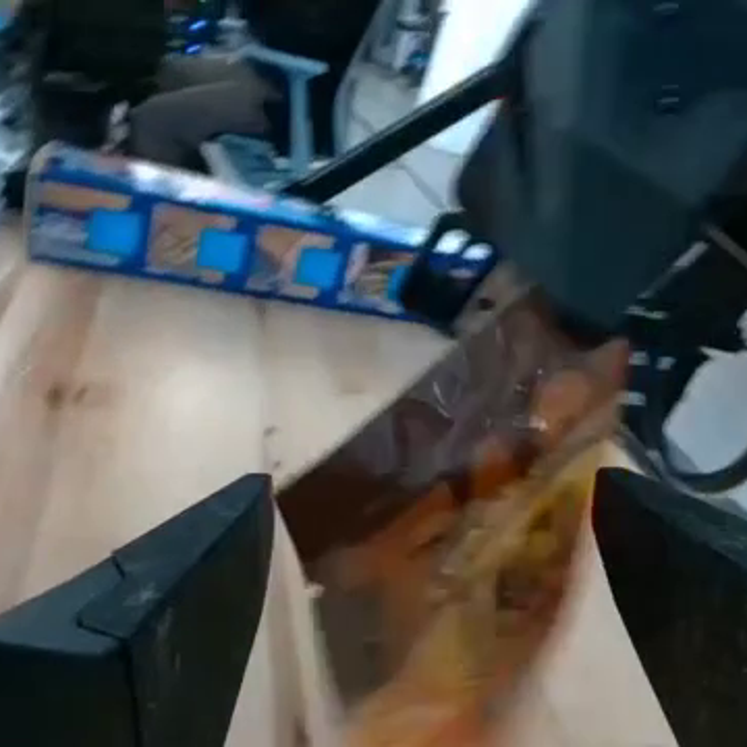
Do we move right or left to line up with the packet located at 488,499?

Right!

